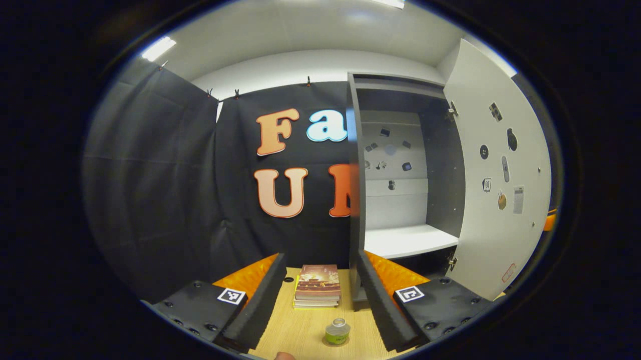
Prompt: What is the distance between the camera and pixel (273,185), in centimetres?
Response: Roughly 90.5 cm.

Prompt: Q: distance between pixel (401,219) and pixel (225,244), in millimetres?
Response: Just about 1027 mm.

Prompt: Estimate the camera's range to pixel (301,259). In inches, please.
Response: Pixel (301,259) sits about 34.0 in away.

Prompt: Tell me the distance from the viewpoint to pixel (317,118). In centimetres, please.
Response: Roughly 89.6 cm from the viewpoint.

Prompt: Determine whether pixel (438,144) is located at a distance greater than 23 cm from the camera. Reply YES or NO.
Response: YES

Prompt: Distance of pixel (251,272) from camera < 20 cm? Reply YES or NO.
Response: YES

